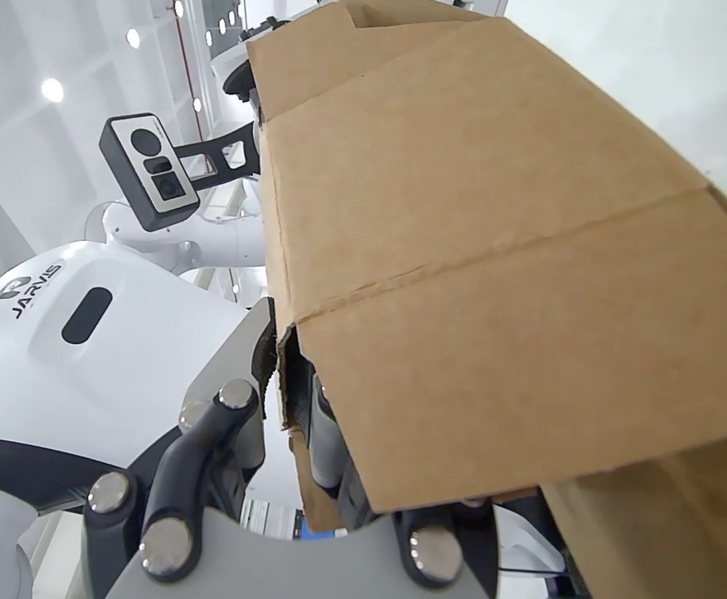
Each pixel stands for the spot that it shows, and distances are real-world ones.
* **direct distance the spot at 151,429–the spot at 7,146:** 483 centimetres
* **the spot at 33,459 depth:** 26 centimetres
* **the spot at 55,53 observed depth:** 366 centimetres
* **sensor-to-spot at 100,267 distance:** 34 centimetres
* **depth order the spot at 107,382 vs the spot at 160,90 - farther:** the spot at 160,90
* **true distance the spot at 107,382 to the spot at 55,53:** 568 centimetres
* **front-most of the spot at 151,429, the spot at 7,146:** the spot at 151,429
